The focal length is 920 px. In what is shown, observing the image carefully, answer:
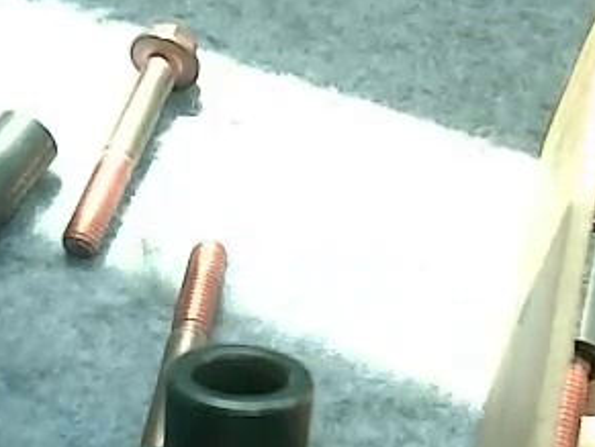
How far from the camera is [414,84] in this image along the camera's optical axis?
281 mm

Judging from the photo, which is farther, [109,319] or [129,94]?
[129,94]

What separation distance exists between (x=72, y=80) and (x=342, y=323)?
107 mm

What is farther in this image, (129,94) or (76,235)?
(129,94)

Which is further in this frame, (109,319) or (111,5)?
(111,5)

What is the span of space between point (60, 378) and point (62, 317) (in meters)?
0.017

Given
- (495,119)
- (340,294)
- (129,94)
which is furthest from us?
(495,119)

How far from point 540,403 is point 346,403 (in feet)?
0.200

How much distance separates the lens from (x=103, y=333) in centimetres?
21.3

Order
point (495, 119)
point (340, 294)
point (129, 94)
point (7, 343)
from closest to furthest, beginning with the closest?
1. point (7, 343)
2. point (340, 294)
3. point (129, 94)
4. point (495, 119)

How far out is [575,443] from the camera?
0.661 feet

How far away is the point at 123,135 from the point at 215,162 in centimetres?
2.6

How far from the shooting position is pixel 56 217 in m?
0.233

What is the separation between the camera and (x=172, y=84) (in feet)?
0.844

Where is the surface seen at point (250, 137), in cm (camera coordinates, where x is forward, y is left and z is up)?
(25.9, 1.3, 2.4)

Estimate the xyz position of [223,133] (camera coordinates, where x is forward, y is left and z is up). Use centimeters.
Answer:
(25.9, 2.0, 2.5)

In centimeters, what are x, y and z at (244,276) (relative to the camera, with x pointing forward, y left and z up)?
(22.9, 1.3, -1.3)

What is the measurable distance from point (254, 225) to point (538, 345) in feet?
0.293

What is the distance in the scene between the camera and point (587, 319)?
21.1 cm

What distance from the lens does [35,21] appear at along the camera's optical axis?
27.7 cm

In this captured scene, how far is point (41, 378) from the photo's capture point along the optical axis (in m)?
0.203

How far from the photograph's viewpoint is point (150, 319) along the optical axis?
0.713ft

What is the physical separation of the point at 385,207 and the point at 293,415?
14.2 centimetres
